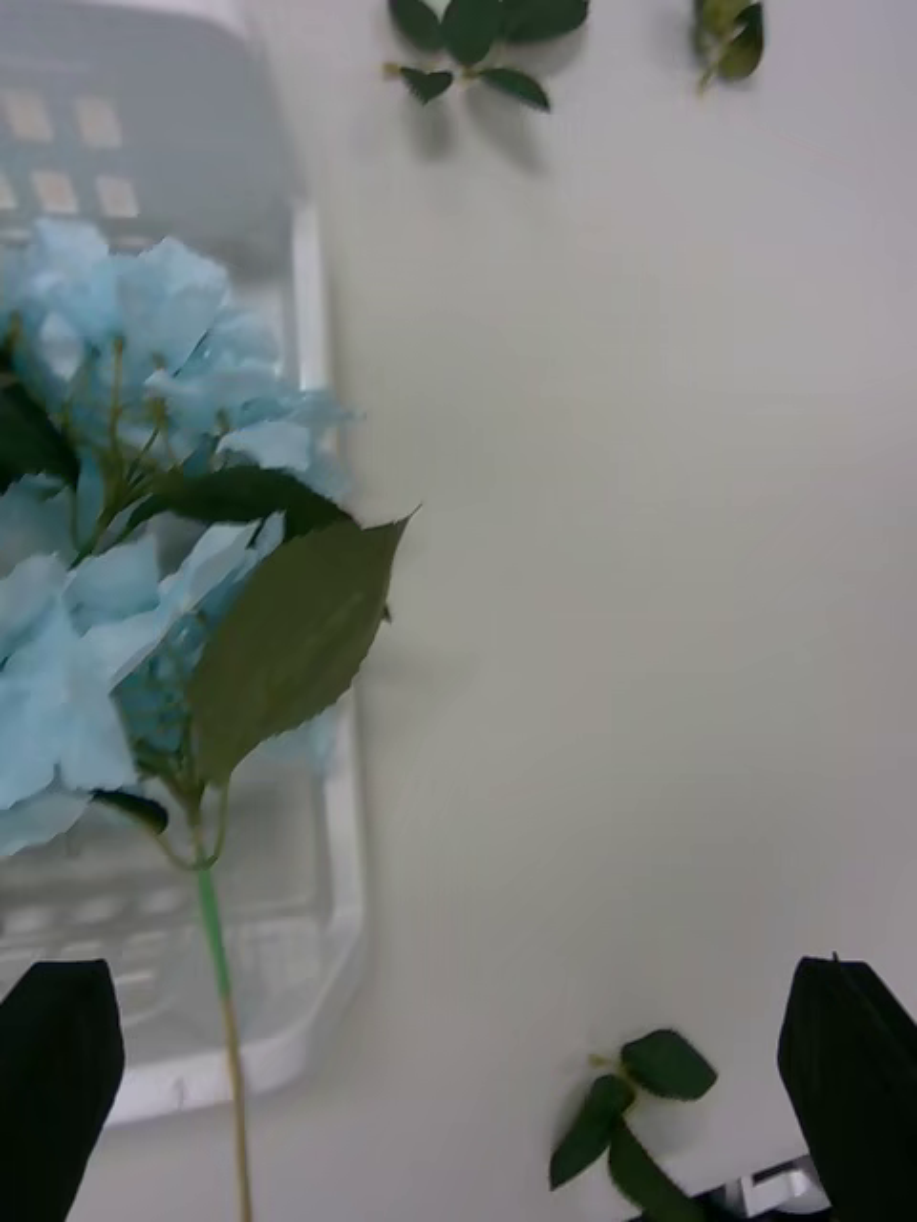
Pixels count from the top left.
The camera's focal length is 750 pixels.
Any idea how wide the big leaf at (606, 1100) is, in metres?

0.019 m, roughly.

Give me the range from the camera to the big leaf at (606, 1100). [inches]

Approximately 14.0 in.

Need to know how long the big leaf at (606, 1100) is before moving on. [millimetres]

It's 57 mm long.

